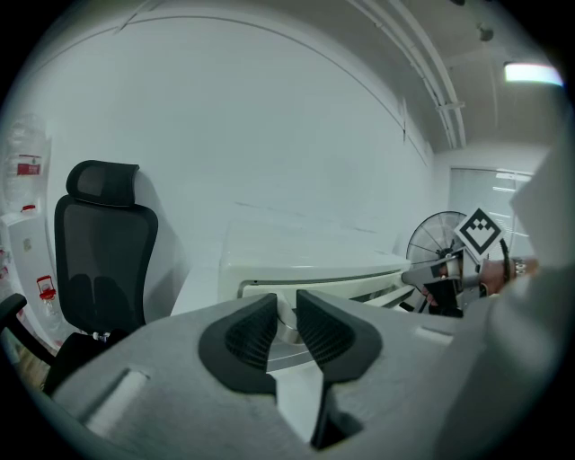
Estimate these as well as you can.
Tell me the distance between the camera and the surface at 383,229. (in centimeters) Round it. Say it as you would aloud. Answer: Ninety-nine centimetres
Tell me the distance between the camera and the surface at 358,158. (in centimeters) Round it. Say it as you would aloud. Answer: Seventy-five centimetres
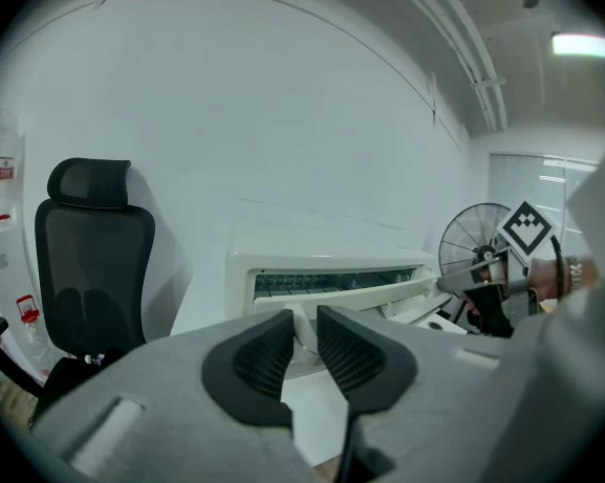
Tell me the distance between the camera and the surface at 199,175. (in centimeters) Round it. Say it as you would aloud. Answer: Forty-seven centimetres
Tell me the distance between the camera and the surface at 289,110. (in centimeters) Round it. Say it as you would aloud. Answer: Fifty-one centimetres
